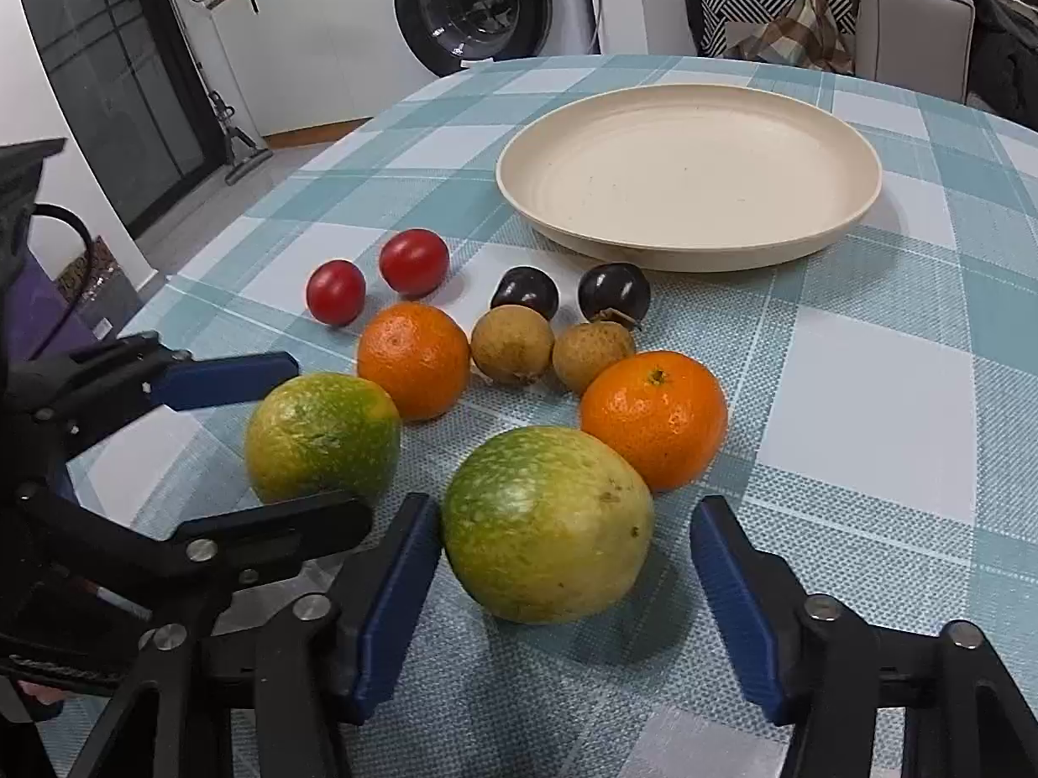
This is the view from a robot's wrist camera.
- Give your best guess for how wide the green-yellow fruit at (547, 518) is. Measure in cm. Reply in plain English.
- Roughly 4.5 cm.
- For the plate and the green-yellow fruit at (547, 518), which is farther from the camera? Reply in plain English.
- The farther one is the plate.
